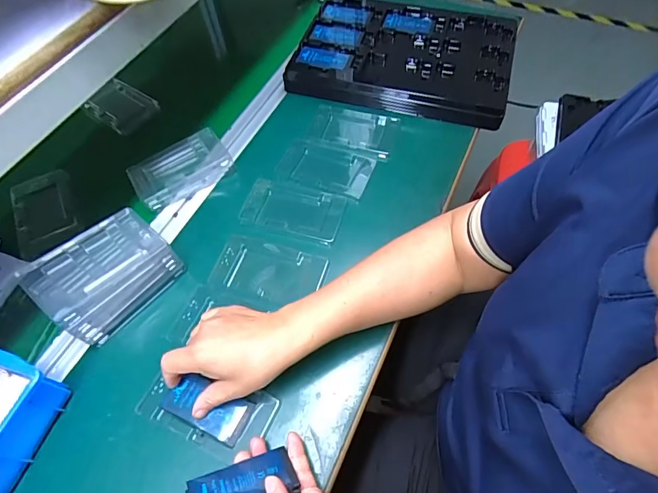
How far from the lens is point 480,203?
1.240ft

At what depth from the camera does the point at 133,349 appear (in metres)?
0.436

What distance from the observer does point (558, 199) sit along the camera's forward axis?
267mm

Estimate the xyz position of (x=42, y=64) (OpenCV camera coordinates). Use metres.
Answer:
(-0.236, -0.150, 0.348)

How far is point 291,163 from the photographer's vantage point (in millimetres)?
567

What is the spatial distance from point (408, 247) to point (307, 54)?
1.319 feet

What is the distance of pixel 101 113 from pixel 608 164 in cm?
66.2

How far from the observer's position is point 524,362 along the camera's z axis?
0.853ft

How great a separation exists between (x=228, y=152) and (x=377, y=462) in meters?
0.463

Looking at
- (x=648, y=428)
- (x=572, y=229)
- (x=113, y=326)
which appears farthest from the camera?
(x=113, y=326)

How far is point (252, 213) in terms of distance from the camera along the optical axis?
20.62 inches

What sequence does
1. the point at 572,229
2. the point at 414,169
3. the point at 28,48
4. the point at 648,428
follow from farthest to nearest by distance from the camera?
the point at 414,169
the point at 28,48
the point at 572,229
the point at 648,428

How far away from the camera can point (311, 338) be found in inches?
14.55

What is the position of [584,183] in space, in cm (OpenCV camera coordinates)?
(15.7, -3.8, 24.2)

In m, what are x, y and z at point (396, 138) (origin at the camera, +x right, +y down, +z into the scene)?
(0.101, -0.160, 0.603)

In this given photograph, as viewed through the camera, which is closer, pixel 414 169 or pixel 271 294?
pixel 271 294

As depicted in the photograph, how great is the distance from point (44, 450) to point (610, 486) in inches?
18.37

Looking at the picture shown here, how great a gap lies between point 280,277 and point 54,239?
29.3cm

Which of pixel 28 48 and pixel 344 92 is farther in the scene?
pixel 344 92

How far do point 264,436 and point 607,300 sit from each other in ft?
1.050

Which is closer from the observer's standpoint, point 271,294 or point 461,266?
point 461,266

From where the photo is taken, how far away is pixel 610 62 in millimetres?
1712

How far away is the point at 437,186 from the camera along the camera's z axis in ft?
1.868
